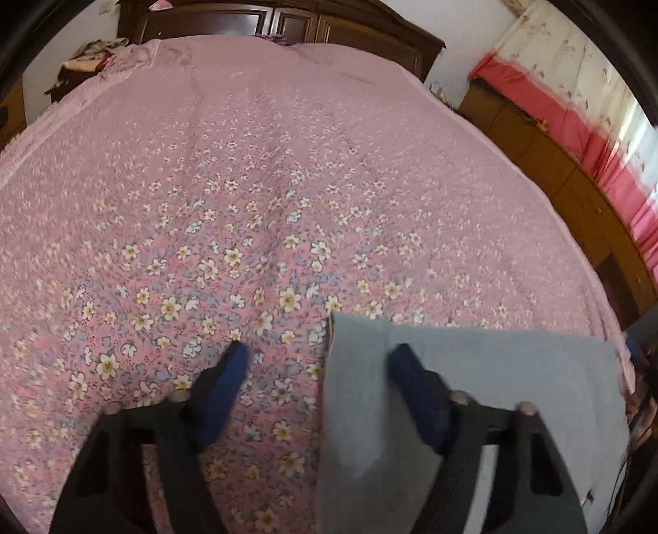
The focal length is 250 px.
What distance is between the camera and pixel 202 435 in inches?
2.42

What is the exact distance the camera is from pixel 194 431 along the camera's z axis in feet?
0.198

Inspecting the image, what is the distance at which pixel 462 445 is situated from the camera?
1.88 inches

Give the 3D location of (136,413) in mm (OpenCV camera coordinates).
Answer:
(-63, 46, 59)

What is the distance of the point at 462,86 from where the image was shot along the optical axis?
140.0 centimetres

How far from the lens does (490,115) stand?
1349 mm

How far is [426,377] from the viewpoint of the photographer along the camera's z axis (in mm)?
82

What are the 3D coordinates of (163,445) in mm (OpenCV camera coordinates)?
(-44, 46, 48)

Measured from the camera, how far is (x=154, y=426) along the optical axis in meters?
0.055

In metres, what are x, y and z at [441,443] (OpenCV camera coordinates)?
(0.035, 0.048, 0.056)

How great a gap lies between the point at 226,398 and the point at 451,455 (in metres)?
0.078

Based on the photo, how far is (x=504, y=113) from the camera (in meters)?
1.230

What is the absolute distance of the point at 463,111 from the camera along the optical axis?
1552 mm
